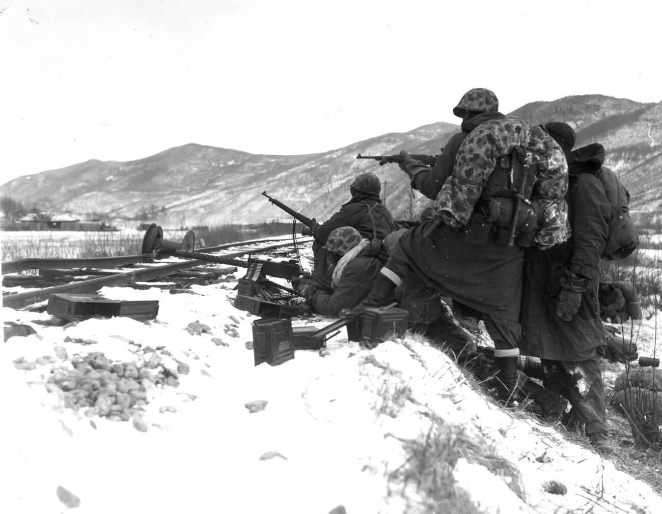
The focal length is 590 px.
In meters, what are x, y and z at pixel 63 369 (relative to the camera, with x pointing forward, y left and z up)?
(2.41, 1.08, -0.46)

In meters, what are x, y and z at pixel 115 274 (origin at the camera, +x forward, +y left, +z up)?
(6.62, 2.40, -0.19)

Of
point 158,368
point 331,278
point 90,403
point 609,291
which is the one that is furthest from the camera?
point 331,278

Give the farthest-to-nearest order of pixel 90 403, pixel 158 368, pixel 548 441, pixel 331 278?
pixel 331 278, pixel 548 441, pixel 158 368, pixel 90 403

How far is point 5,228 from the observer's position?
22.3 m

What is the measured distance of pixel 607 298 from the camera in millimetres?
4664

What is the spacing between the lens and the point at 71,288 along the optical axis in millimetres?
5176

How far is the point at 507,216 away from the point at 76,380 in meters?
2.73

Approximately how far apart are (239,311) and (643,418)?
322 centimetres

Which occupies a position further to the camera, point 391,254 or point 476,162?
point 391,254

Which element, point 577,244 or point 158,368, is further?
point 577,244

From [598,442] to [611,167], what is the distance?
7788cm

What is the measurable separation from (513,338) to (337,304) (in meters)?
1.58

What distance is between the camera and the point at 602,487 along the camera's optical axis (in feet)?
9.02

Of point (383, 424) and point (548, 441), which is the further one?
point (548, 441)

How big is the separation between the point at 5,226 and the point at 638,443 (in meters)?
24.2

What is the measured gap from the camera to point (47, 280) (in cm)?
641

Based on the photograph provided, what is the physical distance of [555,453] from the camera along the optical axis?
3104mm

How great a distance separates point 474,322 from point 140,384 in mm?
4364

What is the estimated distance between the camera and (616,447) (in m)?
3.98

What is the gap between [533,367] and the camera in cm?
528

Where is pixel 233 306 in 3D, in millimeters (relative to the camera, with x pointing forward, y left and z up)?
(5211, 851, -435)

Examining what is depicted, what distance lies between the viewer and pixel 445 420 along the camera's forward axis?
260cm
